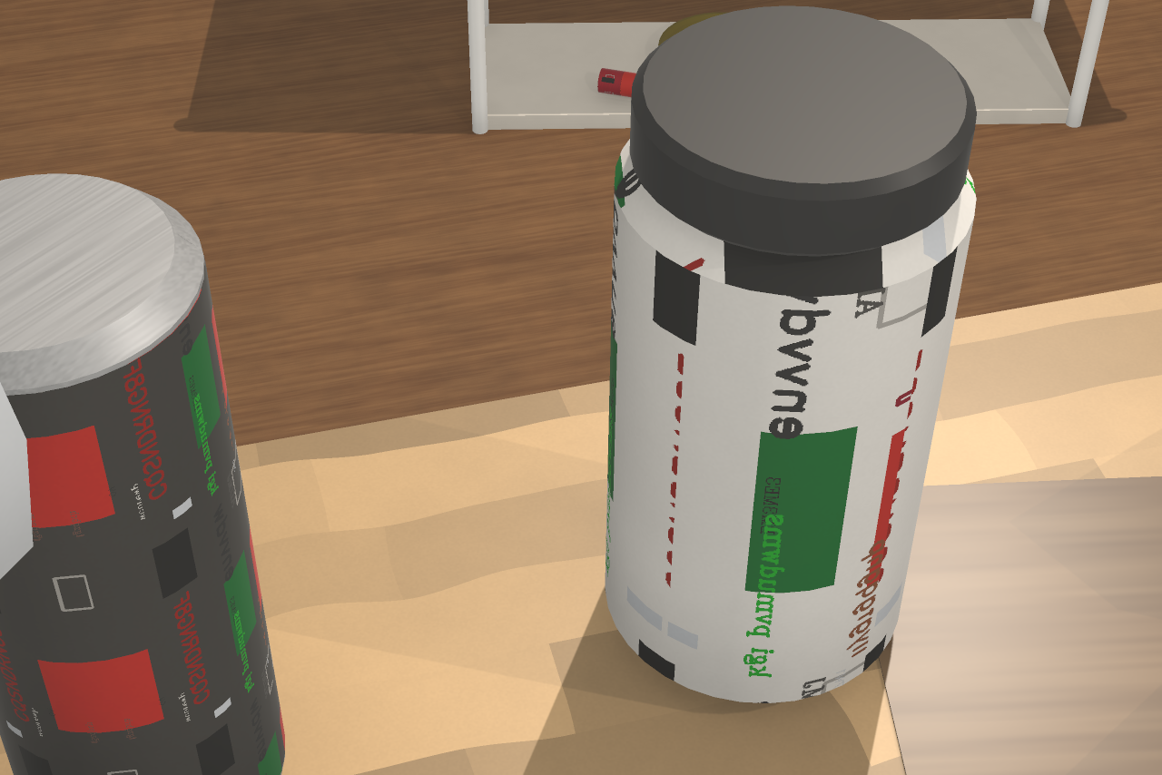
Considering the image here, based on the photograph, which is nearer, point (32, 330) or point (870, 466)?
point (32, 330)

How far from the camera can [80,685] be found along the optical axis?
0.312 metres

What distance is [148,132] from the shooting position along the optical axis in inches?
74.92

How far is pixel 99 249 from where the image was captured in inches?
11.23

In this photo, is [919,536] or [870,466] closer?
[870,466]

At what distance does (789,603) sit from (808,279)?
80 mm

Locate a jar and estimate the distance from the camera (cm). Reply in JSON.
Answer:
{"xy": [779, 342], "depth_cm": 31.3}

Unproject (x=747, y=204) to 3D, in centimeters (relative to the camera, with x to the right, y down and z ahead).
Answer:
(2.7, -3.0, 29.9)

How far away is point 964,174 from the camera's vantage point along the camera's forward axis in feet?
1.032

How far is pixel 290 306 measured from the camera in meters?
1.693

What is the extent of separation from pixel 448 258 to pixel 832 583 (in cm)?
141.2

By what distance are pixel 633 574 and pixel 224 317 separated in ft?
4.441

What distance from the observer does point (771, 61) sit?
0.323 meters

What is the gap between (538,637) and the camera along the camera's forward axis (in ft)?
1.314

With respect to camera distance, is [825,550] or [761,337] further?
[825,550]

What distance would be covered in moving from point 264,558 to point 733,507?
0.128 metres

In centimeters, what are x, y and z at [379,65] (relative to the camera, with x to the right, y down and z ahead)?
(-22.2, -35.4, 200.1)

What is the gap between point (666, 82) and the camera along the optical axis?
1.043 feet
